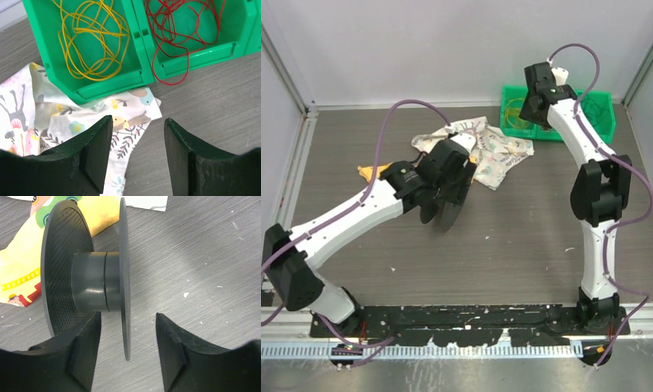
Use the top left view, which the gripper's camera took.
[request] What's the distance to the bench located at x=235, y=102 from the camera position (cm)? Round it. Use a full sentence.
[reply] The camera is separated from the bench located at x=235, y=102 by 26 centimetres.
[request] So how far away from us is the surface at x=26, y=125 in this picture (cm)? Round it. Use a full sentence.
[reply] Measured from the camera, the surface at x=26, y=125 is 26 centimetres away.
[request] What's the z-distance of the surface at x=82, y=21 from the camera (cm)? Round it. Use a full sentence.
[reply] Relative to the camera, the surface at x=82, y=21 sits at a depth of 27 centimetres.
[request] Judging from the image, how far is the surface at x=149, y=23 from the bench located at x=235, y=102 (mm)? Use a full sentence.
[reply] Measured point to point, the surface at x=149, y=23 and the bench located at x=235, y=102 are 177 millimetres apart.
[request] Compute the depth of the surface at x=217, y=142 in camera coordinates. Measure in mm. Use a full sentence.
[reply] The surface at x=217, y=142 appears at a camera distance of 274 millimetres.
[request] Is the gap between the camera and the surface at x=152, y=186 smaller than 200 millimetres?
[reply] No
